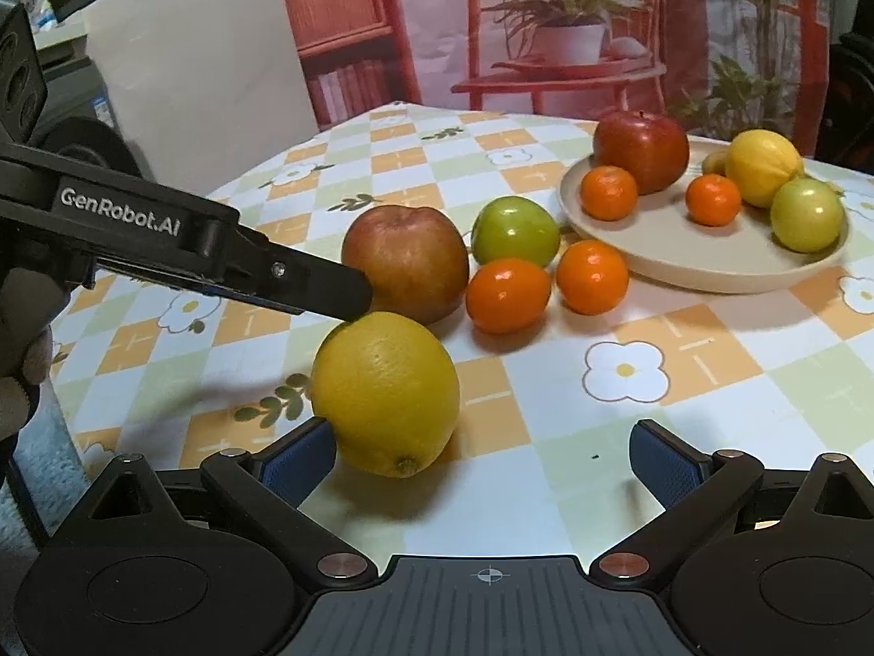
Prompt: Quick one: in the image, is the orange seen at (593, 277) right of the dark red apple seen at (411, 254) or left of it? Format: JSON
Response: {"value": "right"}

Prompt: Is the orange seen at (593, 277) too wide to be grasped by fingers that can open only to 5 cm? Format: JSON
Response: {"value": false}

